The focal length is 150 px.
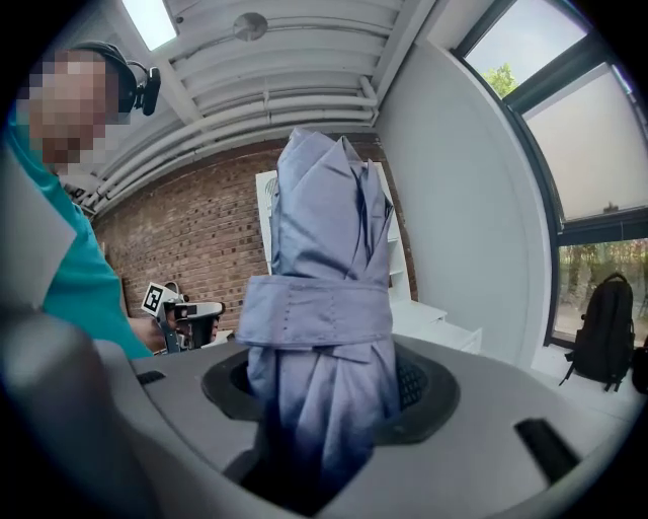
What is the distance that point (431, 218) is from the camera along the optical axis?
1.11 metres

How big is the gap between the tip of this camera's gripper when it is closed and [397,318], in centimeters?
98.4

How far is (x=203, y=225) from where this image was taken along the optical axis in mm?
1241

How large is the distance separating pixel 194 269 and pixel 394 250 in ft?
6.06

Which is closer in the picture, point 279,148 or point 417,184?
point 417,184

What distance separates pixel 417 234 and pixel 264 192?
1.37 m

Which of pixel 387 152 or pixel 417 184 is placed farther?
pixel 387 152

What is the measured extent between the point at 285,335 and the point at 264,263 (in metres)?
1.35

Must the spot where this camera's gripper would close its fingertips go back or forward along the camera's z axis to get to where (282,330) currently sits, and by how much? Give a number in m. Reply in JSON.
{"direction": "back", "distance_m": 0.037}

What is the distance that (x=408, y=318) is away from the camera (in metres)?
0.86

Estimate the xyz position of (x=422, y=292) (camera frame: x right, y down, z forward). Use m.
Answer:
(0.963, 0.353, 1.380)

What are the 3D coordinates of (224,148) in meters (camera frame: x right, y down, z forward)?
(-1.124, -1.191, 1.278)

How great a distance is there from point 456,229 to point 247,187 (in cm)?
181.3

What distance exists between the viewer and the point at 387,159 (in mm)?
1504

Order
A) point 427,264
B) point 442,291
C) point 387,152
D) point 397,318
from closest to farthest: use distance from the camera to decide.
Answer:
point 397,318
point 442,291
point 427,264
point 387,152

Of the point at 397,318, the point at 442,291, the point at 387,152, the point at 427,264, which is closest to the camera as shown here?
the point at 397,318

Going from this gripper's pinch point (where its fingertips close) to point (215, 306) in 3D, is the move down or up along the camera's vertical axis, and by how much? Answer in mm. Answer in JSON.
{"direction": "down", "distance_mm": 51}

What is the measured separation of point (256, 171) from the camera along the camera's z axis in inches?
52.55

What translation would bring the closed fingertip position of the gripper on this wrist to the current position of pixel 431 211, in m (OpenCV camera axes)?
(0.868, -0.433, 0.985)

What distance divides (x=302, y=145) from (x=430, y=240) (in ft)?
4.63

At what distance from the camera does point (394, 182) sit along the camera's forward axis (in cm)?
150.0

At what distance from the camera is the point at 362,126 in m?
1.47

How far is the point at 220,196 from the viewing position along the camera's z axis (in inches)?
50.26

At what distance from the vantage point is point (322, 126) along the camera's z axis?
4.462ft

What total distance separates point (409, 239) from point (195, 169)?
2.44 m

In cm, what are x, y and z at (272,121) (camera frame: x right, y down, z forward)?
(-50.3, -126.4, 109.9)

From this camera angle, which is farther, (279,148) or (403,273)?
(279,148)
